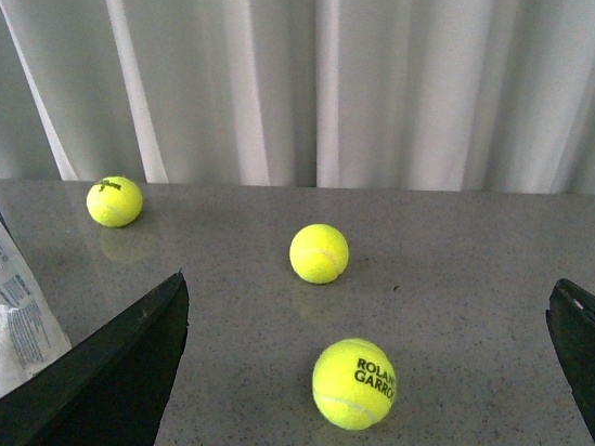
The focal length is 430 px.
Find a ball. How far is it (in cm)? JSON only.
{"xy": [354, 383], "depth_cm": 33.0}
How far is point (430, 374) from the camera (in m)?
0.40
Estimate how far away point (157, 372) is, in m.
0.09
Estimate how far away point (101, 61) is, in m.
0.65
